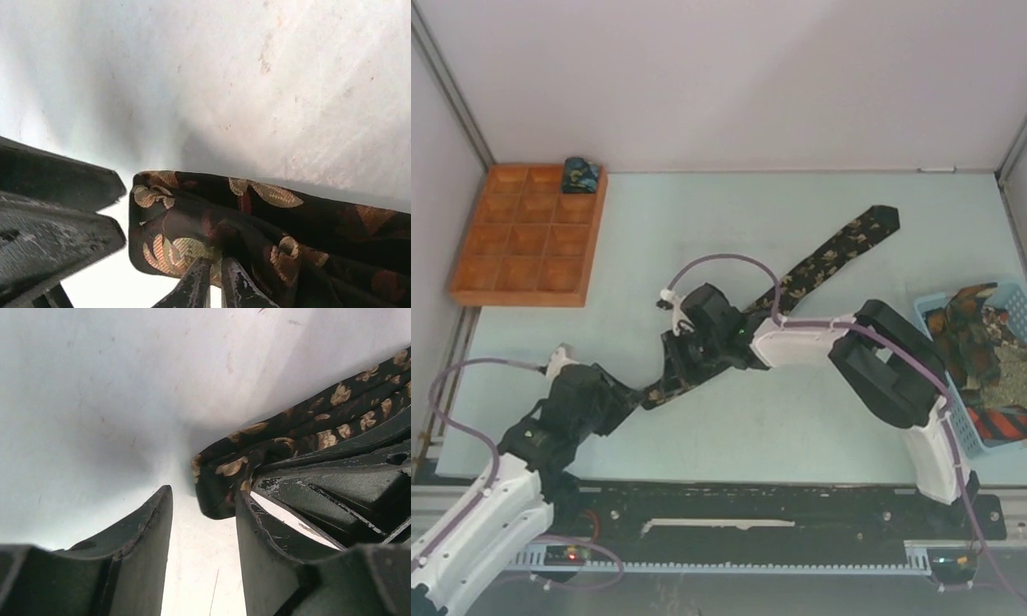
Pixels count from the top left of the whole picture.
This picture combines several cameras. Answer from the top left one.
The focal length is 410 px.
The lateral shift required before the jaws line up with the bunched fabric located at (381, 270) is 5.0 centimeters right.
